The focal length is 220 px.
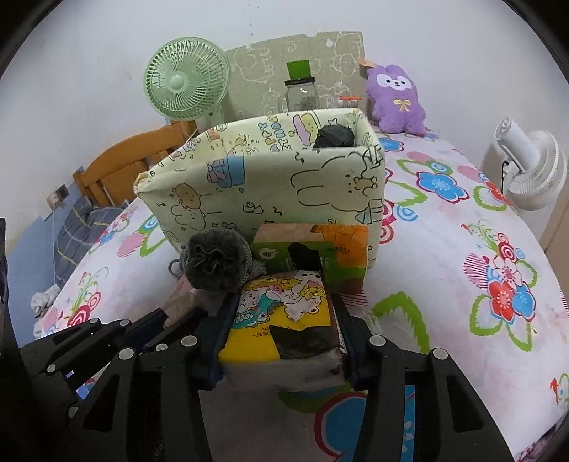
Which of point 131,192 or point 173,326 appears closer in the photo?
point 173,326

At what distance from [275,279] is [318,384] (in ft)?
0.21

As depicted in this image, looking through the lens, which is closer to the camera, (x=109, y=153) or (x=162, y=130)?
(x=162, y=130)

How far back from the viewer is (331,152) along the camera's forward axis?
4.35 inches

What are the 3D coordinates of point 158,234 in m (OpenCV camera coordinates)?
(-0.176, -0.014, 0.275)

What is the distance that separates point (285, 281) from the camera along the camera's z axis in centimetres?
12.0

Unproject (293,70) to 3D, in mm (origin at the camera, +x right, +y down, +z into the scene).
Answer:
(24, -390, 380)

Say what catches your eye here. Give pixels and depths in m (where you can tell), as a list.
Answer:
- grey drawstring pouch (213,259): 0.118 m
- glass jar (301,94)
- cream fabric bin (270,192): 0.137 m
- yellow tissue pack (285,320): 0.089 m
- white fan (526,167)
- purple plush toy (395,101): 0.376 m

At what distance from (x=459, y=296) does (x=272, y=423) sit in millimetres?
161

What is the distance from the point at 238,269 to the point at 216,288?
0.02 metres

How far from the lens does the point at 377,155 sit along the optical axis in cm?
10.5

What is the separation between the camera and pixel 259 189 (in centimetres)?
13.7

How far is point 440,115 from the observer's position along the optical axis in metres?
0.45

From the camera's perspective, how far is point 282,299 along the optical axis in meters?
0.10

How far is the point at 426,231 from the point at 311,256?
135mm

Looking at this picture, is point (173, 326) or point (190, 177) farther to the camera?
point (190, 177)

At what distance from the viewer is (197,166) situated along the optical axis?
0.434 feet

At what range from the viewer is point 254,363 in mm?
71
